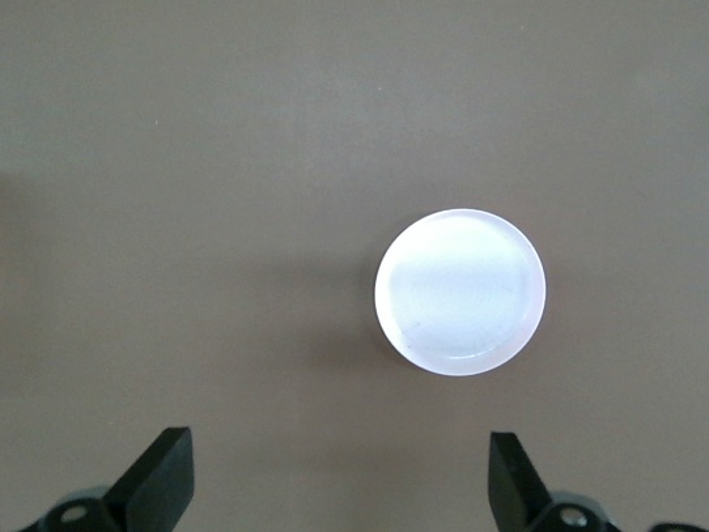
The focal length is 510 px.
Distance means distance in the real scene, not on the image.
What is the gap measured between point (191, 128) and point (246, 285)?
0.179 metres

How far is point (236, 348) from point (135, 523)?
1.554ft

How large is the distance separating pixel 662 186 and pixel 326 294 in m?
0.387

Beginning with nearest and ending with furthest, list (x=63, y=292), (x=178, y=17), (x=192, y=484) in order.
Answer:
(x=192, y=484) → (x=178, y=17) → (x=63, y=292)

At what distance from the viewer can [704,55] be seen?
1.666ft

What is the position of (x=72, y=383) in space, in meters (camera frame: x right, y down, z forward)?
(-0.326, 0.136, 0.600)

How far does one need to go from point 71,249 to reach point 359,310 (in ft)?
1.074

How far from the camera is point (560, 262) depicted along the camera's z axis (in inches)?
21.66

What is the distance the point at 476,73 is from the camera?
1.716 ft

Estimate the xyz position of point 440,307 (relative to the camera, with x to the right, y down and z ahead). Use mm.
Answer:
(96, 46, 561)

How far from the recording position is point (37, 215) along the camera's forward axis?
57.0 centimetres

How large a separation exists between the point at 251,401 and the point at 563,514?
0.526 meters

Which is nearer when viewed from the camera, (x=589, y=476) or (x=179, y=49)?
(x=179, y=49)

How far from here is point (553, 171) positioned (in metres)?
0.535

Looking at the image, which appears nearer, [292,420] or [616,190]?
[616,190]

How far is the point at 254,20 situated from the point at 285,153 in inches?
5.51

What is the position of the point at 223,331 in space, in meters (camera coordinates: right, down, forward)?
(-0.148, 0.074, 0.581)

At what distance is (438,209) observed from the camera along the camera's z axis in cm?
54.8

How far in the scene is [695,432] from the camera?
22.58 inches

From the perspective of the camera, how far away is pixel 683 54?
0.509 meters

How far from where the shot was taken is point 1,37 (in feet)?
1.777

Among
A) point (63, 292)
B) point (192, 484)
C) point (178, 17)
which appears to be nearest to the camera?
point (192, 484)
